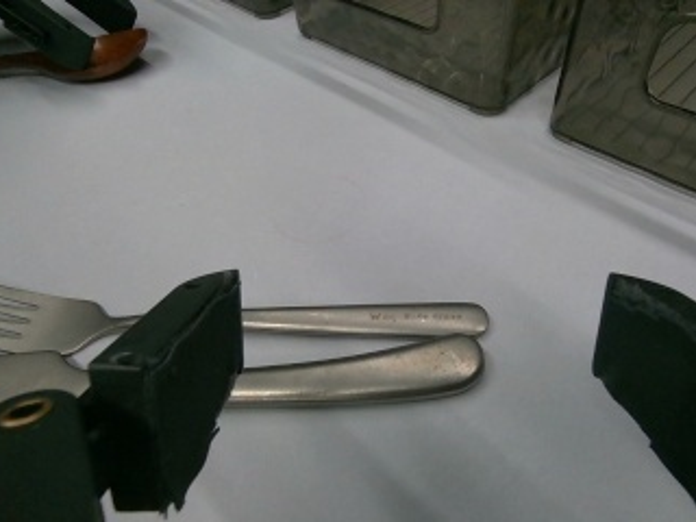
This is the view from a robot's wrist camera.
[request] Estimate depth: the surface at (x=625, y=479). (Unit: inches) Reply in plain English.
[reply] The camera sees the surface at (x=625, y=479) at a depth of 4.6 inches.
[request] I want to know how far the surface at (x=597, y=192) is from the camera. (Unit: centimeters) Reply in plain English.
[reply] The depth of the surface at (x=597, y=192) is 18.2 centimeters.
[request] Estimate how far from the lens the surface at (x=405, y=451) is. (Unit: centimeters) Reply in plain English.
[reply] The surface at (x=405, y=451) lies at roughly 12.9 centimeters from the camera.
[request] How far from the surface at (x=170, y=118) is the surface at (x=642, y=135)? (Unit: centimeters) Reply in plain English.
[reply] A string stretched from the surface at (x=642, y=135) to the surface at (x=170, y=118) would measure 22.1 centimeters.
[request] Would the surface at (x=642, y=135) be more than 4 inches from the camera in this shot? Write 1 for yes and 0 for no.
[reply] 1
